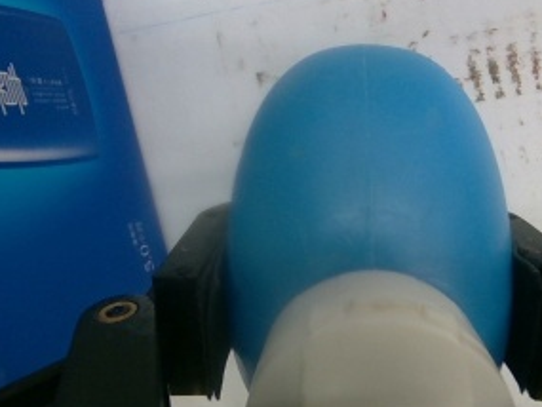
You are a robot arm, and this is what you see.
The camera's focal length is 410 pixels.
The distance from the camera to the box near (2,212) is 16.1 centimetres.
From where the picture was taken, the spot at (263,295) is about 7.7 centimetres away.
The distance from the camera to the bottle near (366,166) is 7.5 centimetres.
